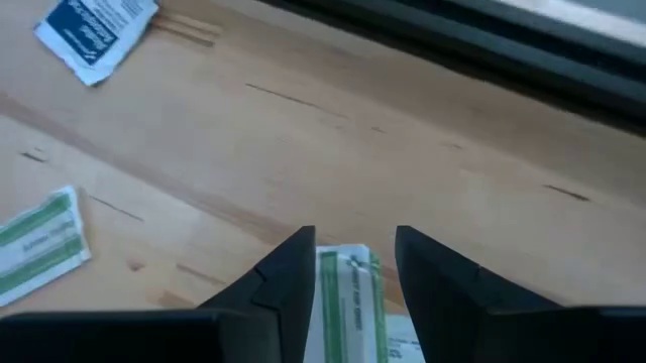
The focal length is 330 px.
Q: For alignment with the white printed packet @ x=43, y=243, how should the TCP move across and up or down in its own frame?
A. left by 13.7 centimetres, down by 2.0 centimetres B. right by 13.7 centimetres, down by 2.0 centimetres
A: A. left by 13.7 centimetres, down by 2.0 centimetres
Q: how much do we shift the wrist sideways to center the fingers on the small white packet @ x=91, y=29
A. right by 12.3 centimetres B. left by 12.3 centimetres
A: B. left by 12.3 centimetres
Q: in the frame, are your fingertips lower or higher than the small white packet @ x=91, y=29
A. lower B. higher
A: A. lower
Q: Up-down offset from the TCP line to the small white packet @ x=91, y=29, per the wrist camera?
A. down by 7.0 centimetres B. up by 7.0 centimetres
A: B. up by 7.0 centimetres
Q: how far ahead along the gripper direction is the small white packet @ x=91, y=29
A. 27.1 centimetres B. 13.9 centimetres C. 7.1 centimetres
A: C. 7.1 centimetres
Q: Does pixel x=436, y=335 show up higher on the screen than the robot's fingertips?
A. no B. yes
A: A. no
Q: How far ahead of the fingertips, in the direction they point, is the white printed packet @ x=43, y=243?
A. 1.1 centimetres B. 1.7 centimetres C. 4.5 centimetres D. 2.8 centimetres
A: D. 2.8 centimetres
